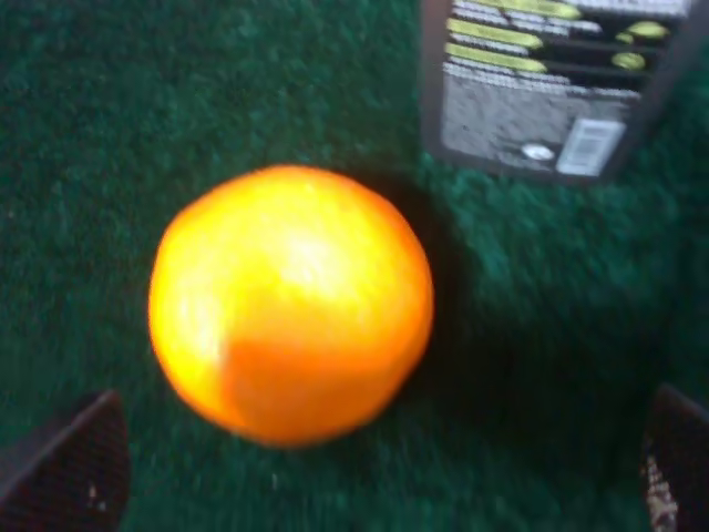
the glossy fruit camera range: 0.159 m
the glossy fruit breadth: 0.074 m
